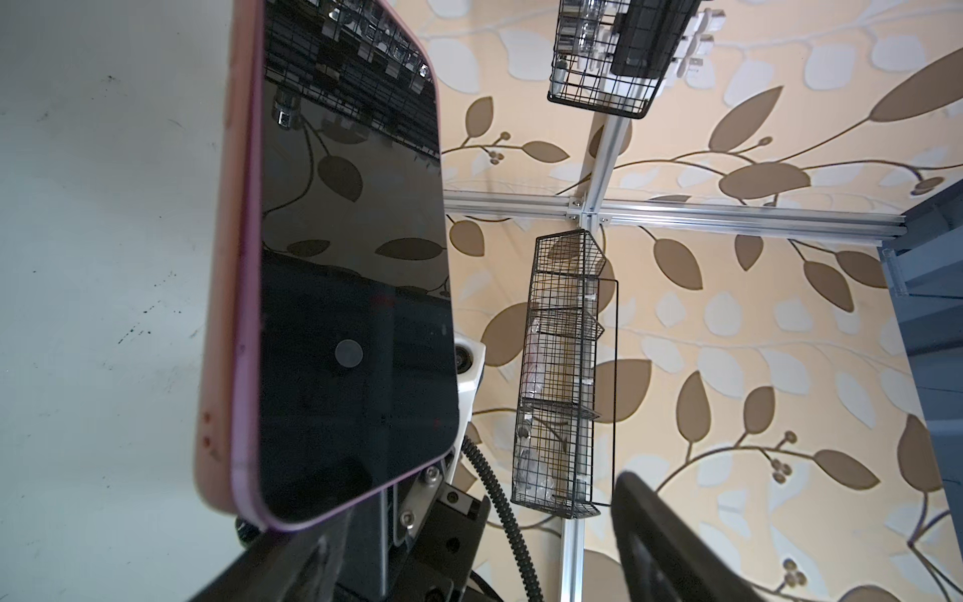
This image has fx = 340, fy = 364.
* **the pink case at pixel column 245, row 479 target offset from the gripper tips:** left: 44 mm, up: 32 mm, back: 20 mm
